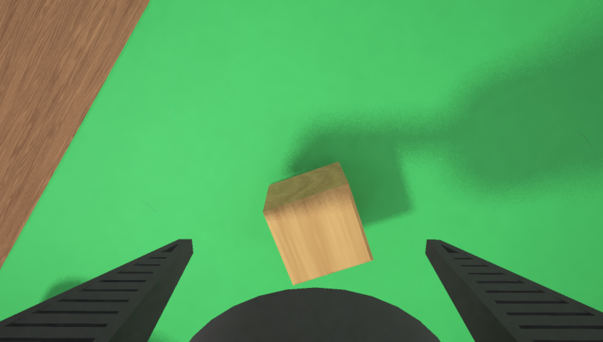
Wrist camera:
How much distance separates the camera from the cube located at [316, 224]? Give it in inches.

roughly 5.8 inches

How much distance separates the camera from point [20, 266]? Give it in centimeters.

roughly 19.4 centimeters

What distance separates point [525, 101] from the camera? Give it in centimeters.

roughly 17.2 centimeters

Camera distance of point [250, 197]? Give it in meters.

roughly 0.185 meters

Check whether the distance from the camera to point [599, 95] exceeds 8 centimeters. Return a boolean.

true

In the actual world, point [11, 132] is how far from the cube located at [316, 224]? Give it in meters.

roughly 1.003 meters

